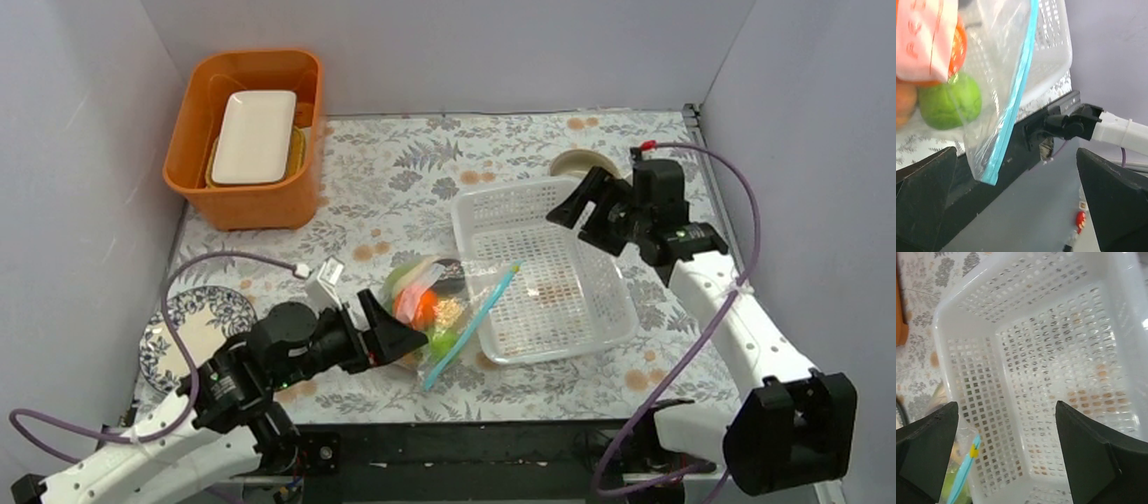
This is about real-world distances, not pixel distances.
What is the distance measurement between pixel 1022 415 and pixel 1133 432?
0.545 feet

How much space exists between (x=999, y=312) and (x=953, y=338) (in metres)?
0.081

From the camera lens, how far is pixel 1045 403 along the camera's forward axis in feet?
1.077

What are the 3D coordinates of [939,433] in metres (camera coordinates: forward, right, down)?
(0.108, -0.044, 0.030)

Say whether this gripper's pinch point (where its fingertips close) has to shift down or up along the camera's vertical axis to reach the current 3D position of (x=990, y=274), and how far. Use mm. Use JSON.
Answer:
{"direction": "up", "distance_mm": 140}

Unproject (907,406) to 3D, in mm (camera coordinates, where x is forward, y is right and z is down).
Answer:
(607, -350, 86)

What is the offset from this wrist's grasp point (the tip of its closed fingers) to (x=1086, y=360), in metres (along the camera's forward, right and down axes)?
(0.135, 0.097, -0.044)

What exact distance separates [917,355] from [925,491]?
1.713ft

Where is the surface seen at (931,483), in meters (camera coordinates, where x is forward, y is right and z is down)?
(0.096, -0.044, 0.051)

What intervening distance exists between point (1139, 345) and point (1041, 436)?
8.75 inches

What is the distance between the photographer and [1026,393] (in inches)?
13.59

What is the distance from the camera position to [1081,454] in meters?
0.099

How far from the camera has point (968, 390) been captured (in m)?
0.319

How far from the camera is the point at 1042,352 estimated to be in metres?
0.319

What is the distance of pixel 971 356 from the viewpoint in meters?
0.333

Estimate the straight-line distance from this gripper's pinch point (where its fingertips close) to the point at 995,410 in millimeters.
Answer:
200

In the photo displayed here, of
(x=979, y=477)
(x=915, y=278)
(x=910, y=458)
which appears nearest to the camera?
(x=910, y=458)

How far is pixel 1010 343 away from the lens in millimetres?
351

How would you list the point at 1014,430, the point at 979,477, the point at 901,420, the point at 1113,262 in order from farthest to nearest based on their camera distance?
the point at 901,420
the point at 1014,430
the point at 979,477
the point at 1113,262

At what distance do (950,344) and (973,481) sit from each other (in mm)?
209

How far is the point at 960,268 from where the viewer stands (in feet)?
1.328

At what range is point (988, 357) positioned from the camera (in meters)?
0.353

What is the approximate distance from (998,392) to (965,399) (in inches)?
2.39

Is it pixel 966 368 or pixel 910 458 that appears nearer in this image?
pixel 910 458

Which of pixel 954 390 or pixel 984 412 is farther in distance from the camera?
pixel 984 412

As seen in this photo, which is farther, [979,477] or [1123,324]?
[979,477]

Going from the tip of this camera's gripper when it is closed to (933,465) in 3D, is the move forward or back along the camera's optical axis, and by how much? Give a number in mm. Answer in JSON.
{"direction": "back", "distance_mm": 50}
